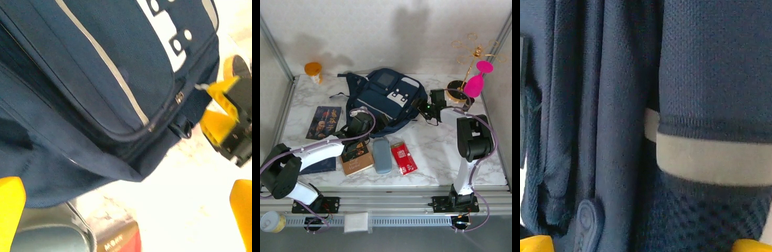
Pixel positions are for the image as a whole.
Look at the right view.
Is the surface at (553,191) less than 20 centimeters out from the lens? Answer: yes
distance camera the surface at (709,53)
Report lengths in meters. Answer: 0.075 meters, roughly.
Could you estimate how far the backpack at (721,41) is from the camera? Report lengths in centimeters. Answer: 7.4 centimeters.
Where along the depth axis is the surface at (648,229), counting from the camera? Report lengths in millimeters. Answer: 98 millimeters from the camera.
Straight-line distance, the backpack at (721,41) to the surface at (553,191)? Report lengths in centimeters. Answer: My estimate is 8.6 centimeters.
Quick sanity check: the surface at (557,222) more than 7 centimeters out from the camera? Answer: yes
